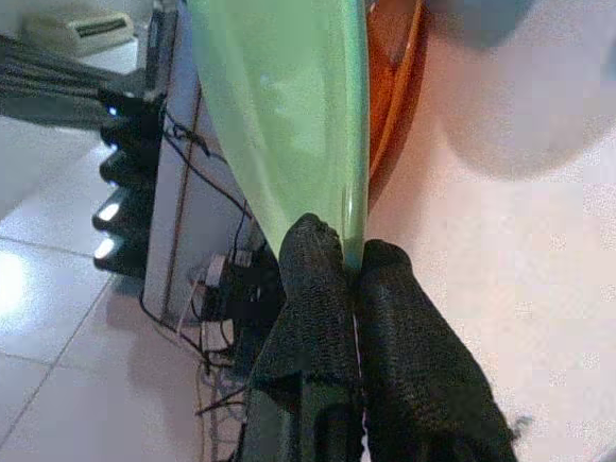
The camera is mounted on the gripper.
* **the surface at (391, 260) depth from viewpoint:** 8.4 cm
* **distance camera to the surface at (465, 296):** 18.5 cm
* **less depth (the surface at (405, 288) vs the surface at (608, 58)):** The surface at (405, 288)
